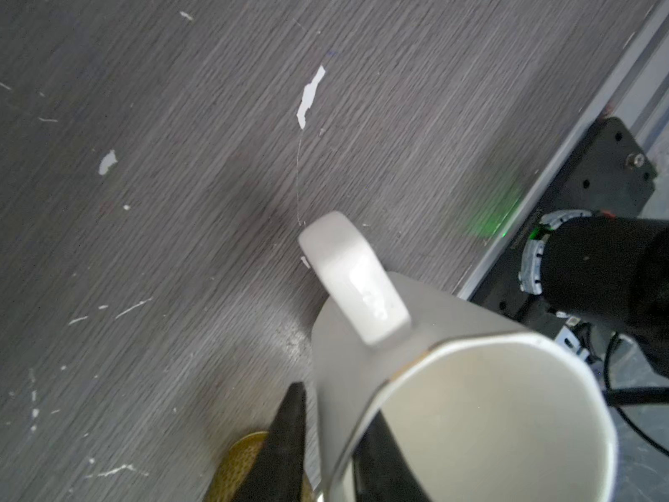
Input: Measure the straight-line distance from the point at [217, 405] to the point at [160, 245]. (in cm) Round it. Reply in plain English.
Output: Best guess: 10 centimeters.
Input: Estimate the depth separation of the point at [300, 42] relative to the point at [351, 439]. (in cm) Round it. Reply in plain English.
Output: Just about 8 centimeters.
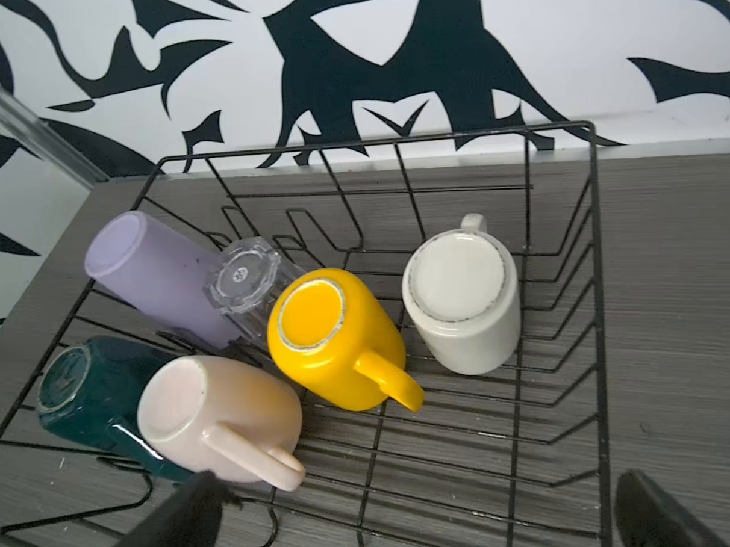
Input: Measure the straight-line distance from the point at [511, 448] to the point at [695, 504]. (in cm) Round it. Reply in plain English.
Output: Best guess: 12 centimeters.
